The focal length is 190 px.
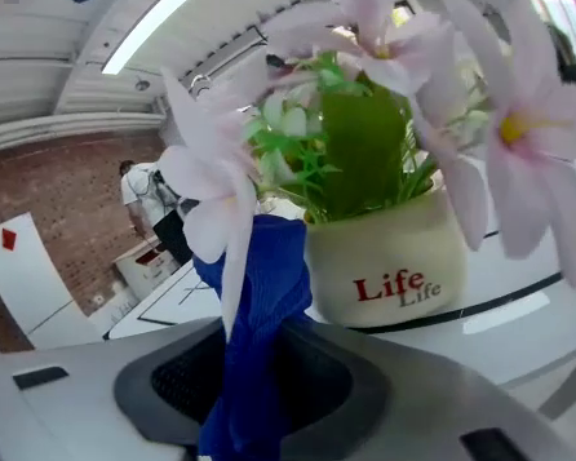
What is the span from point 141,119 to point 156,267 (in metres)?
2.296

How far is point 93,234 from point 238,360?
272.3 cm

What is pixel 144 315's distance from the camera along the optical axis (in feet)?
0.763

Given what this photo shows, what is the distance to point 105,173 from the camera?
1.865 meters

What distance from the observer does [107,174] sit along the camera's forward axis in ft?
6.226

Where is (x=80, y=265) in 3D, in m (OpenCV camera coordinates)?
(-2.236, 0.400, 1.423)

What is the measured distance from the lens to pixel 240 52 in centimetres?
210.0

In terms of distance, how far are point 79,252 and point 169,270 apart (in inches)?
42.85

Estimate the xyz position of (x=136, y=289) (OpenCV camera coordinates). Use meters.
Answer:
(-1.757, 0.716, 1.834)

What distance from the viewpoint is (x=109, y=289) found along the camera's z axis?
65.45 inches

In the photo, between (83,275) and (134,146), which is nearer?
(83,275)

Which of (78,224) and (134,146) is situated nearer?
(78,224)

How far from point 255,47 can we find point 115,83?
1.942 metres

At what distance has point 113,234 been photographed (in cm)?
186.5

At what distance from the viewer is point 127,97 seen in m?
1.947

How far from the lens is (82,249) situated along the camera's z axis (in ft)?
4.818

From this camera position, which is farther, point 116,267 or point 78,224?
point 116,267
